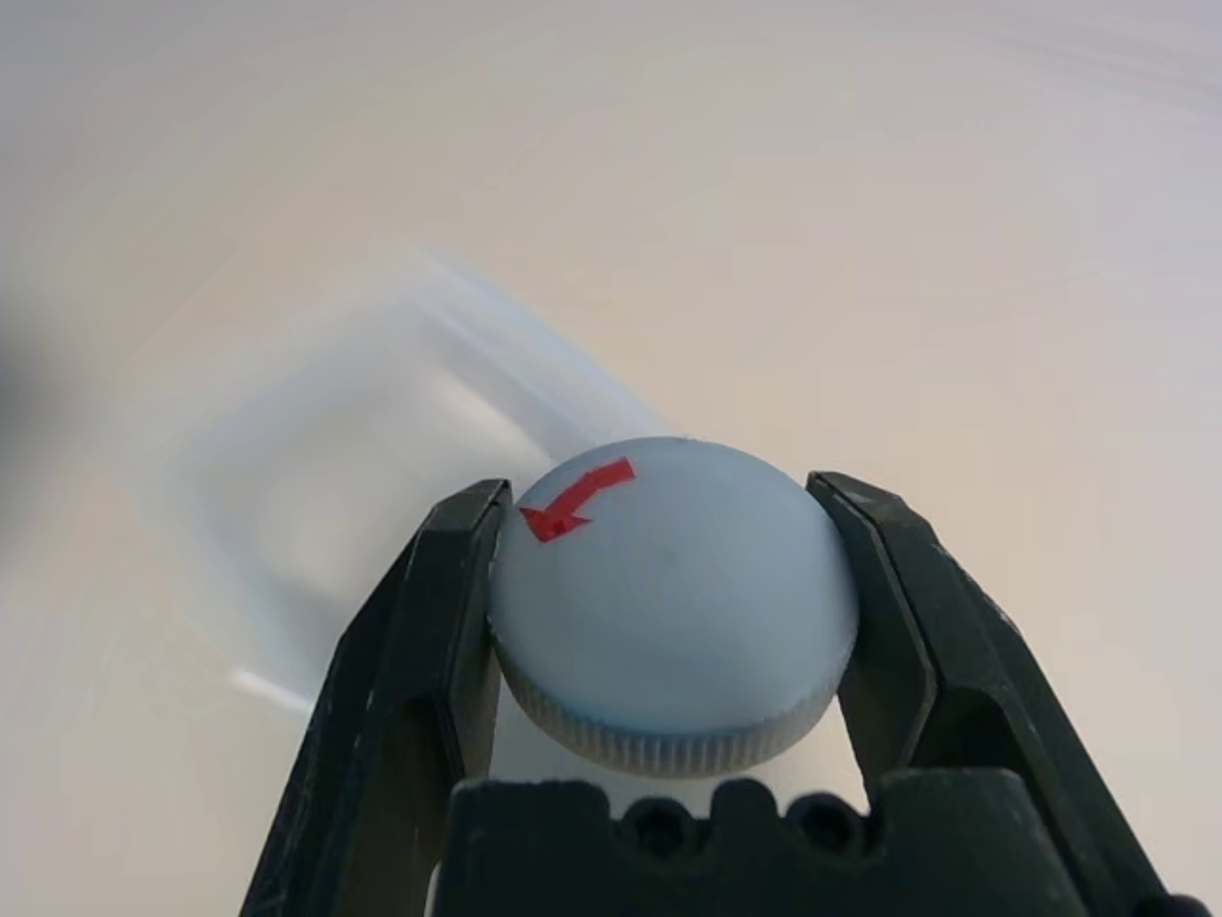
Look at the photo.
Prompt: Tell me the width of the cap at (673, 602) in the real world. Use cm. Answer in a sentence.
Response: The cap at (673, 602) is roughly 4.8 cm across.

Prompt: Range to the cap at (673, 602)? Use cm. Answer in a sentence.
Response: Seen from the camera, the cap at (673, 602) lies at a depth of 9.6 cm.

